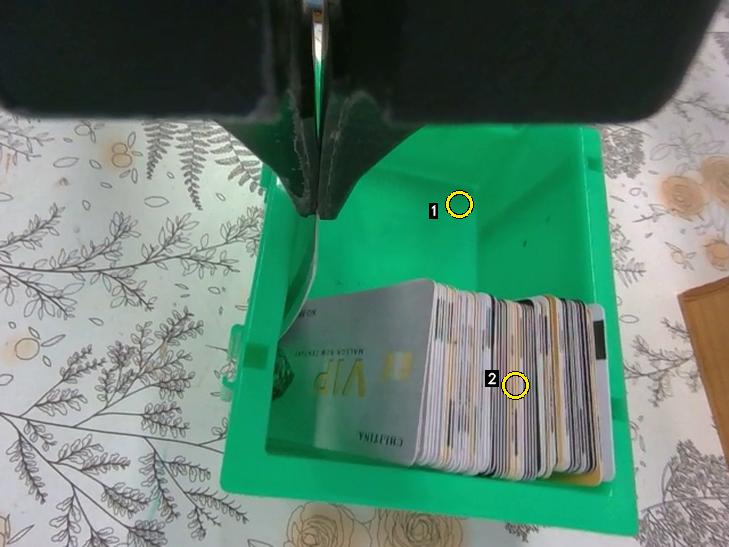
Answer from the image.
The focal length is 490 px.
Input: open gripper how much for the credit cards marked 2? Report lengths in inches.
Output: Roughly 2 inches.
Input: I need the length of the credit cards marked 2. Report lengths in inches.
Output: Roughly 4 inches.
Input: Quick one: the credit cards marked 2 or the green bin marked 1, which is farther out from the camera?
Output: The green bin.
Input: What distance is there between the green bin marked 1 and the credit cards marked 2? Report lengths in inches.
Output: Roughly 5 inches.
